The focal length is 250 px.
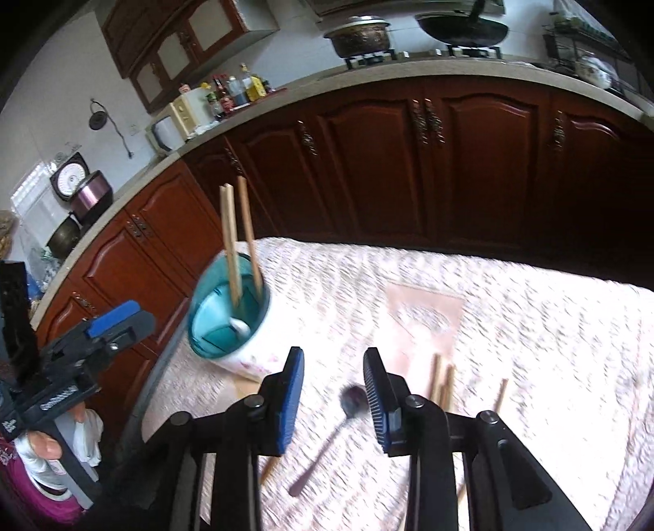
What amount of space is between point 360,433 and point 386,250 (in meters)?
0.238

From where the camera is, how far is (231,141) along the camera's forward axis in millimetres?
892

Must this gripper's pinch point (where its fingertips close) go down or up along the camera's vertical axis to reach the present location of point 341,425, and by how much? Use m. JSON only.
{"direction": "down", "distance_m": 0.121}

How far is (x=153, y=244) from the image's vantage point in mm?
1029

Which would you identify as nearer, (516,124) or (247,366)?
(247,366)

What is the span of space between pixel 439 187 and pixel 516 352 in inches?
27.21

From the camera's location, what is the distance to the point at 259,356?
258mm

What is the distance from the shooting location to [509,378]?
22.0 cm

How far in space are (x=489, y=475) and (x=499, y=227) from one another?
3.134 ft

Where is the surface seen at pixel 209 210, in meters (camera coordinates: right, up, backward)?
(-0.714, 0.454, -1.306)

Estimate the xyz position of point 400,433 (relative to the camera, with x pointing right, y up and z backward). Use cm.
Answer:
(2.3, -4.8, -7.0)

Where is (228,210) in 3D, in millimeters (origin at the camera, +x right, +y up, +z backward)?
(-114, 85, -252)

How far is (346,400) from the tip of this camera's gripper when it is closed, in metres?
0.175

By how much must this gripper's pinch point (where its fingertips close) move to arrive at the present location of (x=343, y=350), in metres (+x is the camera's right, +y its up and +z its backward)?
(0.015, -0.044, -0.191)

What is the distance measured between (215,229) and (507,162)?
148.2 cm

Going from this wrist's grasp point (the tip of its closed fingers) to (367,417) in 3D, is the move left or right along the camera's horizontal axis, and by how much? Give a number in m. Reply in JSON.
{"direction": "right", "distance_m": 0.040}

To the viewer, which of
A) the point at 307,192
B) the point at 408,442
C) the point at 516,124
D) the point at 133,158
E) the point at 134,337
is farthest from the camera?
the point at 133,158

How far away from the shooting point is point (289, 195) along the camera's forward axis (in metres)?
1.061

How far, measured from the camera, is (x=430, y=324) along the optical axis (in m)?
0.290

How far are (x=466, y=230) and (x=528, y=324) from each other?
727 mm

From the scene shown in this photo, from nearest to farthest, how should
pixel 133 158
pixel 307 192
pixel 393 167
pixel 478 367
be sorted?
pixel 478 367, pixel 393 167, pixel 307 192, pixel 133 158

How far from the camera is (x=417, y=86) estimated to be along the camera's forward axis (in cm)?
50.7

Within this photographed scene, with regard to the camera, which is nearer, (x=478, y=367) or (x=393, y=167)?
(x=478, y=367)

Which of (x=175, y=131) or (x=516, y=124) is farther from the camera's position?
(x=175, y=131)

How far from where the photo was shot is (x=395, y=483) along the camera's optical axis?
0.195 meters

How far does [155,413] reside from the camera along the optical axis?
33.3 centimetres

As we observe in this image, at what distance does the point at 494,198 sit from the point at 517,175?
0.415 feet
